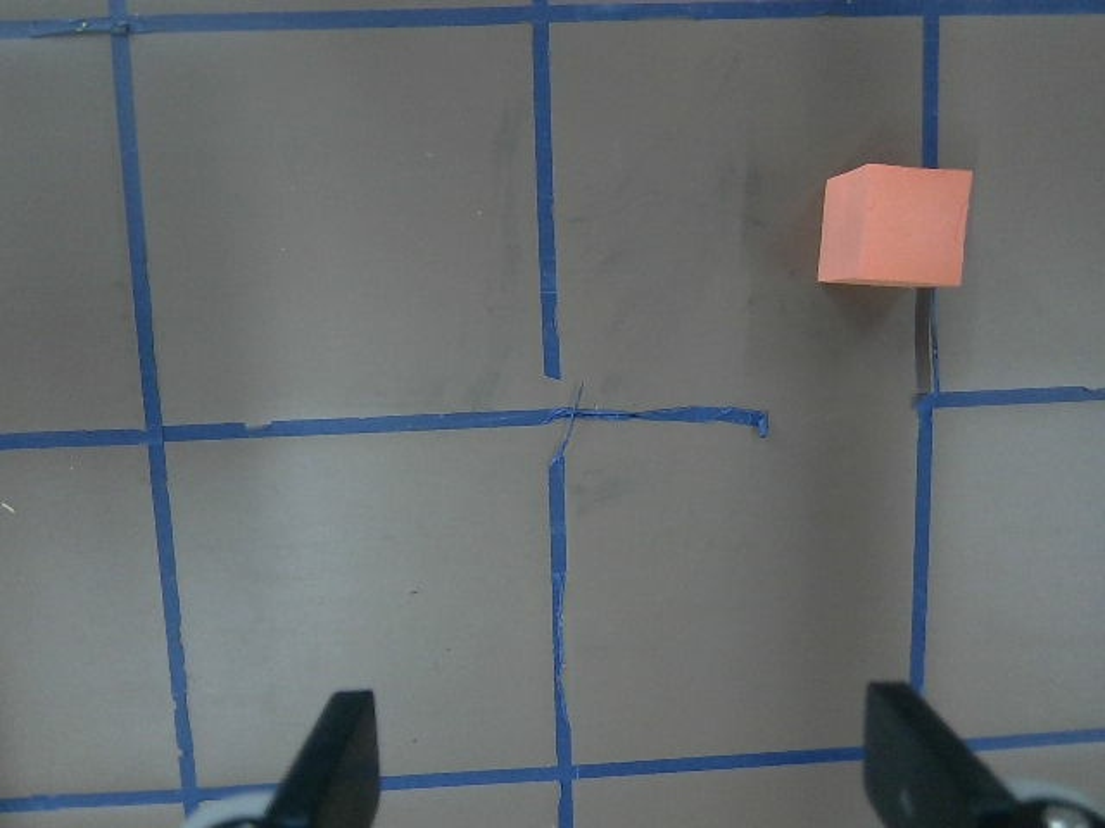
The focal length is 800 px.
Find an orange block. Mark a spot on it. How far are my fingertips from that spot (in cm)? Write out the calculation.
Where the fingertips would meet: at (615, 705), depth ≈ 16.0 cm
Orange block: at (895, 219), depth ≈ 44.1 cm
Forward = object depth - fingertip depth = 44.1 - 16.0 = 28.1 cm
Right of the fingertips ≈ 17.5 cm
Down from the fingertips ≈ -16.6 cm
Total distance = √(forward² + right² + down²) = √(28.1² + 17.5² + (-16.6)²) = 37.0 cm
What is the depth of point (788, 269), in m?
0.50
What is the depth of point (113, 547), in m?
0.50
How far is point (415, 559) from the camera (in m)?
0.51
